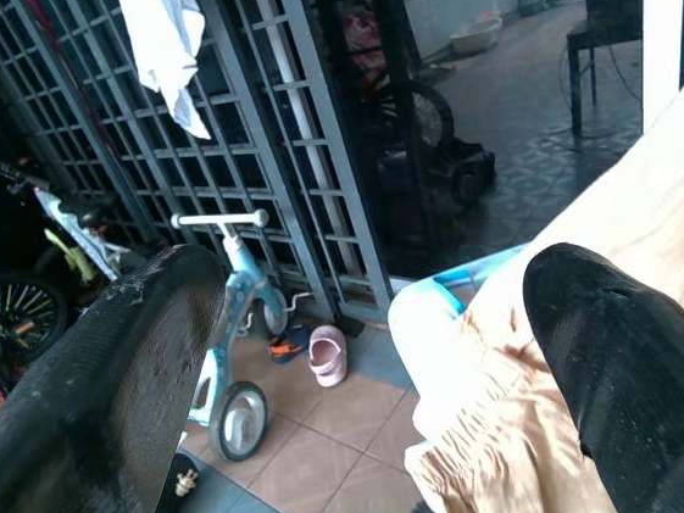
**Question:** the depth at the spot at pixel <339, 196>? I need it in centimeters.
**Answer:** ~118.7cm

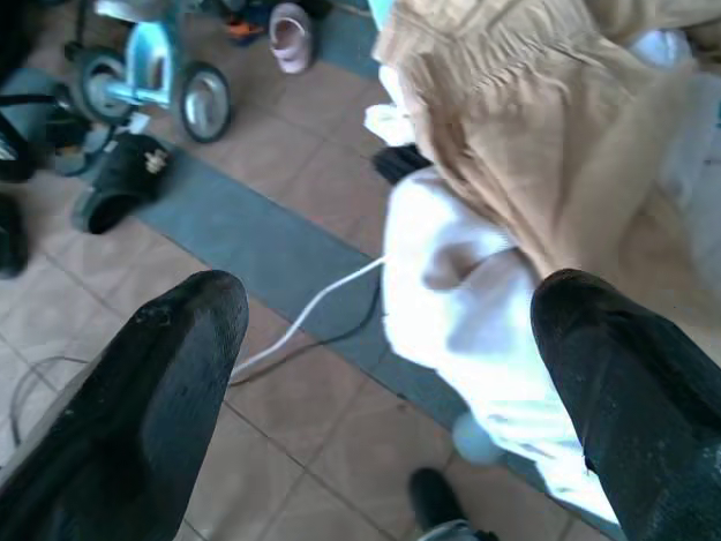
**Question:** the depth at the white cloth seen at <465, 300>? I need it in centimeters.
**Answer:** ~17.5cm

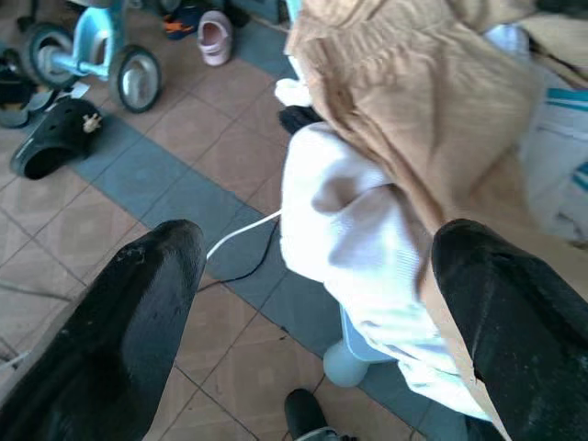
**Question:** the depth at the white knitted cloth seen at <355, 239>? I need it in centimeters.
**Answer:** ~16.8cm

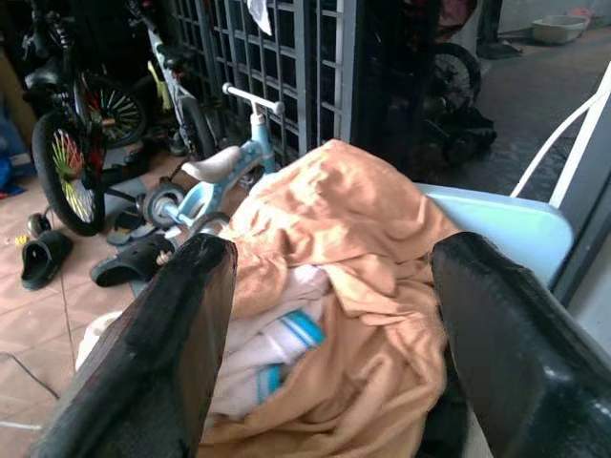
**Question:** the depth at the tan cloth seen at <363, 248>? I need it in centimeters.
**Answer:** ~34.2cm

